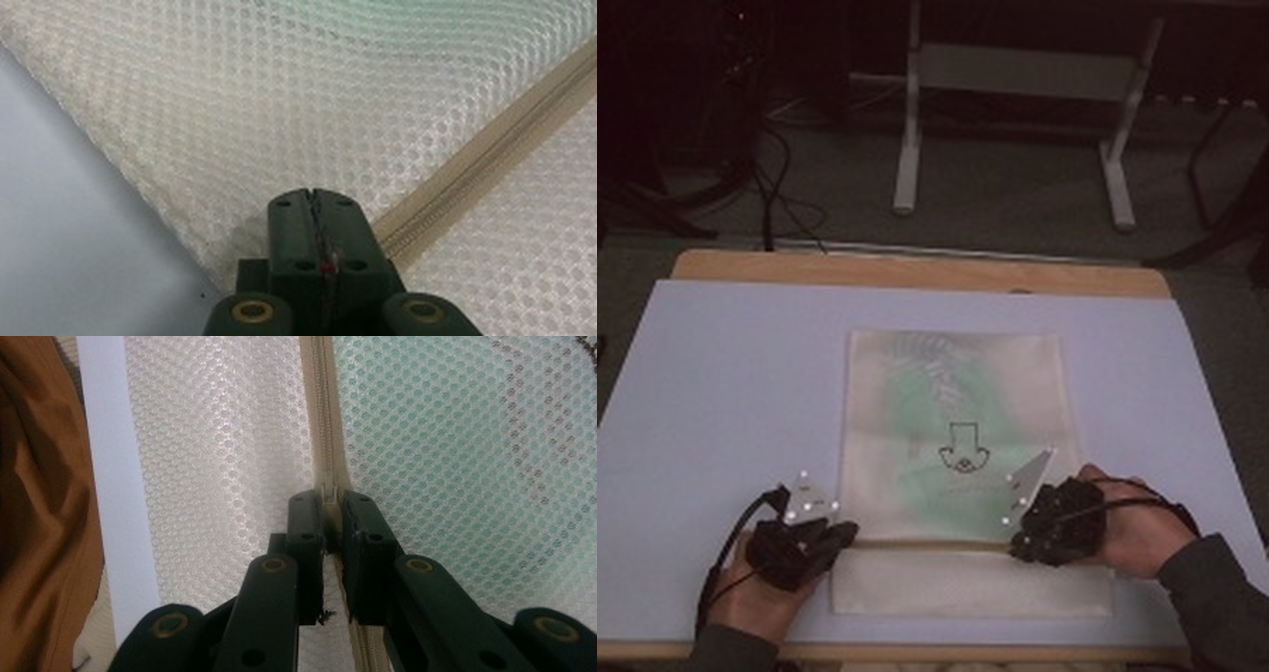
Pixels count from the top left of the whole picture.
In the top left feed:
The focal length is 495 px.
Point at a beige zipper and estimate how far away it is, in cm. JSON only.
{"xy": [509, 143], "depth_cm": 12.5}
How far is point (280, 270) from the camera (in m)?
0.075
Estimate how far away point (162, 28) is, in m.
0.124
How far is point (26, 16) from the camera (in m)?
0.129
